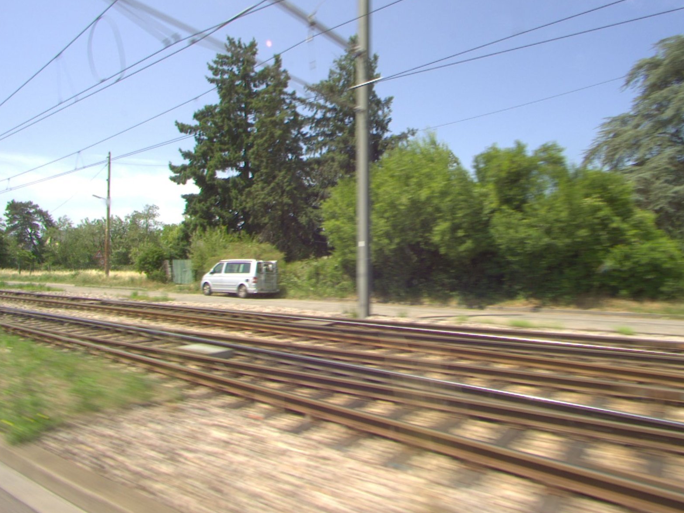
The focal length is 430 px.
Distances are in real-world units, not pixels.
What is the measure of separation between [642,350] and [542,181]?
1181 centimetres

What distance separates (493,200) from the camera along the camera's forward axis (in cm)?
1658

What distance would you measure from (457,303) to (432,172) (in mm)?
5151

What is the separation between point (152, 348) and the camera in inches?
313

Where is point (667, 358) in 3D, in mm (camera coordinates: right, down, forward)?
(5001, 1502, 6226)

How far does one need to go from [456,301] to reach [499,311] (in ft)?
6.38

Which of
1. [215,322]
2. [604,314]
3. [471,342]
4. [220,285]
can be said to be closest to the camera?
[471,342]

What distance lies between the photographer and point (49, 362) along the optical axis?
6.03 m

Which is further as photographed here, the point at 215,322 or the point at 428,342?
the point at 215,322

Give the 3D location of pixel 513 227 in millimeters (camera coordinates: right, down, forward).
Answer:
(6159, -994, 14952)

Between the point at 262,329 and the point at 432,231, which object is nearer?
the point at 262,329

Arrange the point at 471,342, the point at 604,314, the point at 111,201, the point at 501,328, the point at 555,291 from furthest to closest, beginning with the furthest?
the point at 111,201
the point at 555,291
the point at 604,314
the point at 501,328
the point at 471,342

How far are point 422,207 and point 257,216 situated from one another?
71.6 feet

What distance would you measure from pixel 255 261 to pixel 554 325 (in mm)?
15073

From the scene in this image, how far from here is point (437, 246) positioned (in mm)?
18751

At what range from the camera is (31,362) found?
5.88 metres

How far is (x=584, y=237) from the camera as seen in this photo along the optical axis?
14.6 meters

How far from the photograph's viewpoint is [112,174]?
135 feet

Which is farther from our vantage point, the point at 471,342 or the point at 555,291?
the point at 555,291

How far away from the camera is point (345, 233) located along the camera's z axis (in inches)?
807

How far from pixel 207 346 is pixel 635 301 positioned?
14296 millimetres

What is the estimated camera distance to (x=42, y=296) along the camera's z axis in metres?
23.5

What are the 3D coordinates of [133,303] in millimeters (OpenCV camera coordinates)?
(-8416, 1831, 17961)
